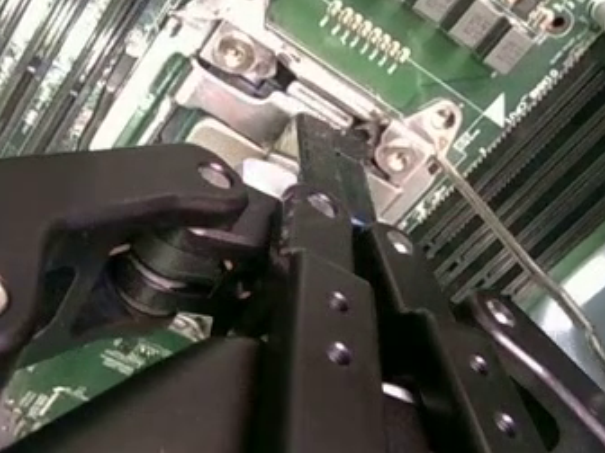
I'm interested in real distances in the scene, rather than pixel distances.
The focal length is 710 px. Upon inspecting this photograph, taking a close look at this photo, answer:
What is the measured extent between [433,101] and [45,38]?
3.46 inches

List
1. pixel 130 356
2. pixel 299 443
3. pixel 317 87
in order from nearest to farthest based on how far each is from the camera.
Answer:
pixel 299 443 → pixel 317 87 → pixel 130 356

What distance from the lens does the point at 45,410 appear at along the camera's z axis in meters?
0.216

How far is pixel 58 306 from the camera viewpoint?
0.323 feet

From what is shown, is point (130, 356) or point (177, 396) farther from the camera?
point (130, 356)

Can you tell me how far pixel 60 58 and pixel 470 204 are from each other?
4.04 inches

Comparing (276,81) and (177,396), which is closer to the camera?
(177,396)

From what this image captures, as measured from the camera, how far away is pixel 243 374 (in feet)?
0.271

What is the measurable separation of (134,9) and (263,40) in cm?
2.8

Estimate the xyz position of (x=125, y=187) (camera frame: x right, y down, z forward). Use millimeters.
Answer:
(-24, -5, 97)

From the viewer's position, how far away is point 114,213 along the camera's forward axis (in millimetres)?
93

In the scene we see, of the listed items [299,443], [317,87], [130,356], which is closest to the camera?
[299,443]

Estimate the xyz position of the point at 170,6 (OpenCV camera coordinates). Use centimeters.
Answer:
(-2.8, -4.7, 14.7)

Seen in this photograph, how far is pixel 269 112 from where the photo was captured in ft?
0.518

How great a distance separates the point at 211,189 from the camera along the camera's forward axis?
0.356 ft

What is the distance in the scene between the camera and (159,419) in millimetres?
71

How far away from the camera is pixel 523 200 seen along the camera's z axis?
18.3 cm

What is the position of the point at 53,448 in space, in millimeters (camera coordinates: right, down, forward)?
(-22, 20, 63)

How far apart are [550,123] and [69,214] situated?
12.1cm

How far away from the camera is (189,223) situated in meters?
0.107

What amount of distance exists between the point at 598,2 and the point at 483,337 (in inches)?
3.57

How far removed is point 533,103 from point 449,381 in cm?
9.9

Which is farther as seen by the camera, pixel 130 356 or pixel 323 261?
pixel 130 356
